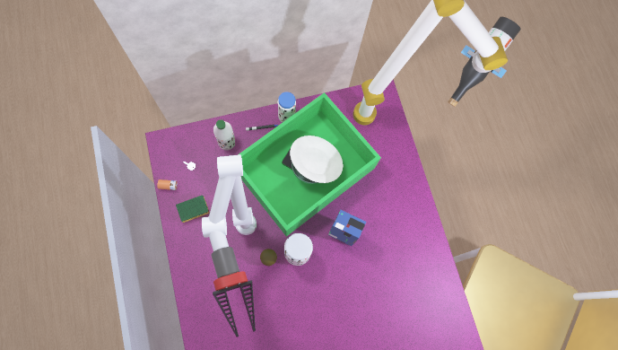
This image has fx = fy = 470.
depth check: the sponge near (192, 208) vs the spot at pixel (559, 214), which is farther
spot at pixel (559, 214)
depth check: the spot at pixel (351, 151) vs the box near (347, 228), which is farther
spot at pixel (351, 151)
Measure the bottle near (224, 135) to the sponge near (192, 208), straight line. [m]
0.28
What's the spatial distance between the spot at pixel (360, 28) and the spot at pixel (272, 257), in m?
1.07
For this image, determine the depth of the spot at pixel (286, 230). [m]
1.50
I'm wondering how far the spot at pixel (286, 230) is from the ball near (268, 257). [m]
0.12
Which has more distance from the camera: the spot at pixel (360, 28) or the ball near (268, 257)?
spot at pixel (360, 28)
